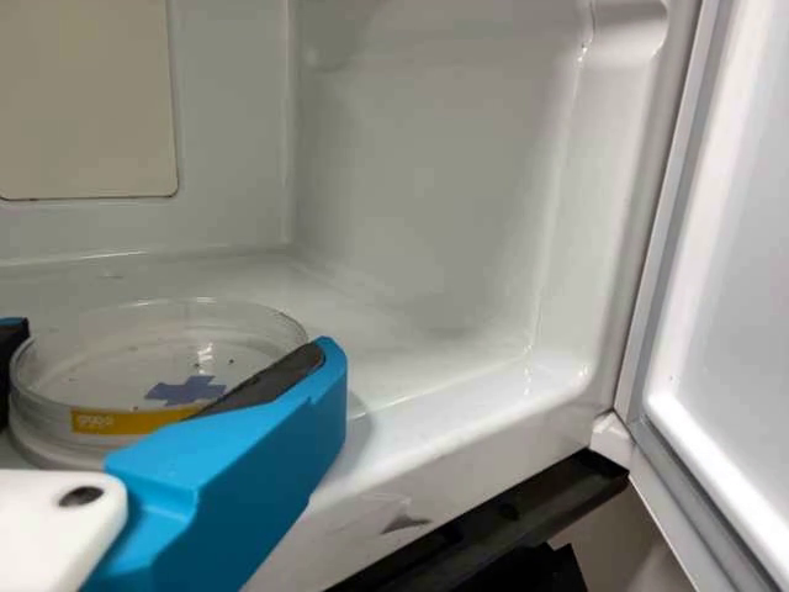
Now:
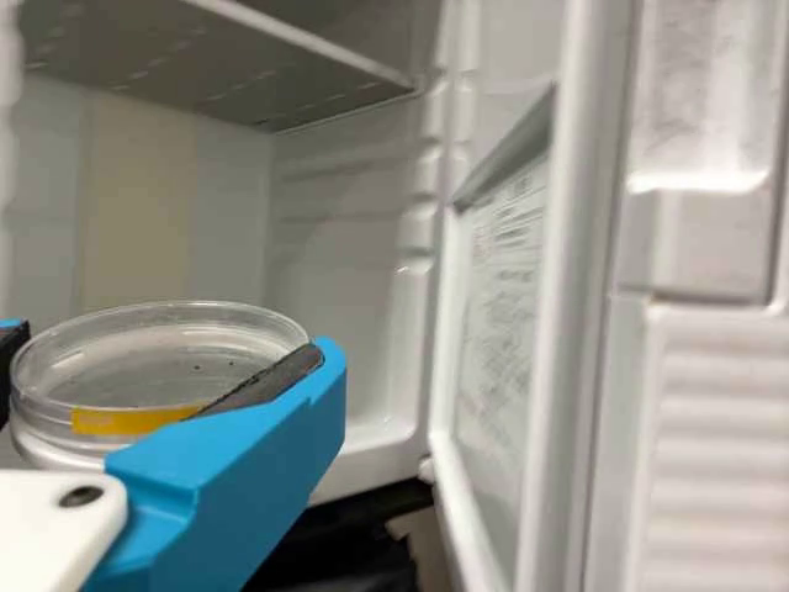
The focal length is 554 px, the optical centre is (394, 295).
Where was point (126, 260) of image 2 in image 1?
[63, 66]
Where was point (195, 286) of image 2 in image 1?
[186, 114]
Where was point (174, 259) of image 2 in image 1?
[146, 65]
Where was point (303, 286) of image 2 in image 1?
[364, 113]
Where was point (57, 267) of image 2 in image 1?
out of view
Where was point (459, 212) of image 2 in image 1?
out of view
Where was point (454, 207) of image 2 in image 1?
out of view
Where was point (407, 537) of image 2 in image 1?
[570, 548]
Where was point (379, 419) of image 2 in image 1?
[515, 349]
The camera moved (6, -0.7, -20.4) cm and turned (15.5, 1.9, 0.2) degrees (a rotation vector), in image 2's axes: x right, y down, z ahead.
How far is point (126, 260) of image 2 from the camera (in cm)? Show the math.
Match in image 1: (63, 66)
Lens distortion: small
Without the rotation = (63, 66) rotated by (-15.5, -1.9, -0.2) degrees = (61, 226)
Parallax in x = 61 − 126 = -65 px
Pixels from centre = 61 − 394 = -333 px
Depth = (focal length × move right − pixels from centre × move ahead) ÷ parallax = (554 × 6 − (-333) × (-20.4)) ÷ (-65) = (3324 − 6793.2) ÷ (-65) = -3469.2 ÷ (-65) = 53.4 cm
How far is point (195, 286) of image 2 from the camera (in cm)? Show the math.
Match in image 1: (186, 114)
Lens distortion: small
Without the rotation = (186, 114) rotated by (-15.5, -1.9, -0.2) degrees = (175, 269)
Parallax in x = 175 − 195 = -20 px
Pixels from centre = 175 − 394 = -219 px
Depth = (focal length × move right − pixels from centre × move ahead) ÷ parallax = (554 × 6 − (-219) × (-20.4)) ÷ (-20) = (3324 − 4467.6) ÷ (-20) = -1143.6 ÷ (-20) = 57.2 cm
